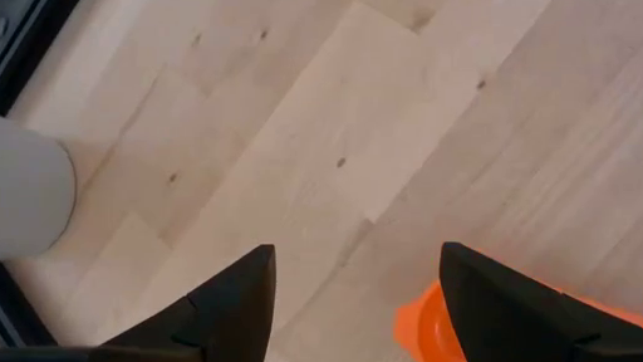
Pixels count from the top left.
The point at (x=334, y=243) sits twenty-three centimetres from the camera.
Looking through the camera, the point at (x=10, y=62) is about thirty-two centimetres away.
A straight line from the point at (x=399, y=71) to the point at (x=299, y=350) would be seventeen centimetres long.
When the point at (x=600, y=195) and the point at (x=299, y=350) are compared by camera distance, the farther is the point at (x=299, y=350).
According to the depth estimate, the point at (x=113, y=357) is four centimetres from the camera.
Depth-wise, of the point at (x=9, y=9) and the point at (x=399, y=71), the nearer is the point at (x=399, y=71).
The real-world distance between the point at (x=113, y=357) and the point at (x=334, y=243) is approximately nineteen centimetres.
